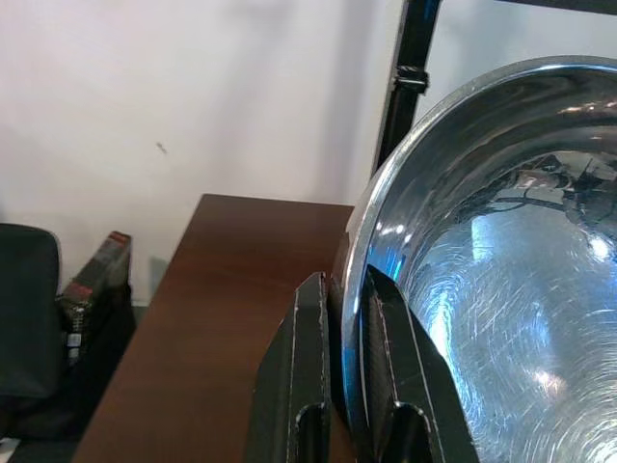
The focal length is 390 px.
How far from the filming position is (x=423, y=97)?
0.838 m

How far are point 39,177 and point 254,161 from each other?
476 mm

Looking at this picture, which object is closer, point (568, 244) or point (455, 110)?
point (455, 110)

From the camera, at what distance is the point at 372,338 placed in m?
0.080

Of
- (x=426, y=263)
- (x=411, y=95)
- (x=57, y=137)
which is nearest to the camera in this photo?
(x=426, y=263)

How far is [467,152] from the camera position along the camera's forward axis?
125mm

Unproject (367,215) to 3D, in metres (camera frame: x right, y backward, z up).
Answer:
(0.013, -0.087, 0.003)

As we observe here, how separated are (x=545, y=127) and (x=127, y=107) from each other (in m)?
0.843

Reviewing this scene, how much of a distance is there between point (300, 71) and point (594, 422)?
785mm

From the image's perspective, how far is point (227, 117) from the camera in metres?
0.831

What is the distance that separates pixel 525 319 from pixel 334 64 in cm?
76.1

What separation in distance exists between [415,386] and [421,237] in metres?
0.066

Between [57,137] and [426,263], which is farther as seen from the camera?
[57,137]

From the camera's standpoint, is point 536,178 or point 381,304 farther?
point 536,178

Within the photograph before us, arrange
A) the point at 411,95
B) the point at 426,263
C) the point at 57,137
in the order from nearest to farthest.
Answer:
the point at 426,263 → the point at 411,95 → the point at 57,137

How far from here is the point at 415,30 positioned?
0.621 metres

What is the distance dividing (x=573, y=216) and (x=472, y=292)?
0.178ft

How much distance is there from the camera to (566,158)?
14.3 centimetres

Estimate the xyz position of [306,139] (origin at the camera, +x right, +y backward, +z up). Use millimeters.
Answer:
(-11, -867, 200)

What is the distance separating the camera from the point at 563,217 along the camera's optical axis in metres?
0.146

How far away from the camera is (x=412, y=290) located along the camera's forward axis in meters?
0.126

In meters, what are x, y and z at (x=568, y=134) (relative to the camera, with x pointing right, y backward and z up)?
(0.091, -0.138, 0.034)

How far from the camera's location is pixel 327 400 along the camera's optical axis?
0.067 meters
